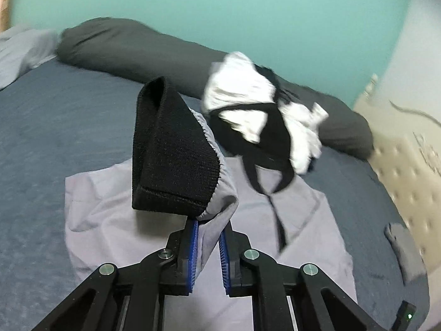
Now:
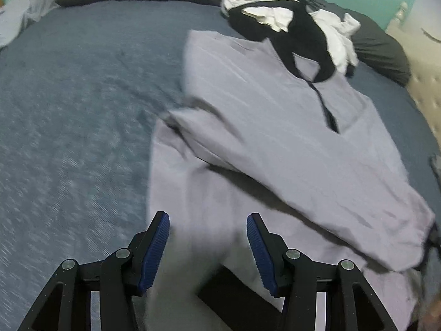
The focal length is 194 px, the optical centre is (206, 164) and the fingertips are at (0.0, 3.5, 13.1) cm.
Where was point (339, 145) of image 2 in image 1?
[284, 256]
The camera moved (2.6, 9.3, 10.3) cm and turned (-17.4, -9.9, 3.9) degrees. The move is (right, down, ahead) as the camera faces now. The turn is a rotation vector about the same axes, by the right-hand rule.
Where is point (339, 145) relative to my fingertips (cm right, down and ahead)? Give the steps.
Same point in image 1: (284, 256)
Lens distortion: too large to triangulate
Depth by eye: about 23.3 cm
Right of the camera: about 19.3 cm
Down from the camera: about -2.8 cm
Offset = (right, down, depth) - fingertips = (19.3, -2.8, 23.3) - (0.0, 3.5, 13.1) = (19.3, -6.3, 10.2) cm
Between the fingers? no
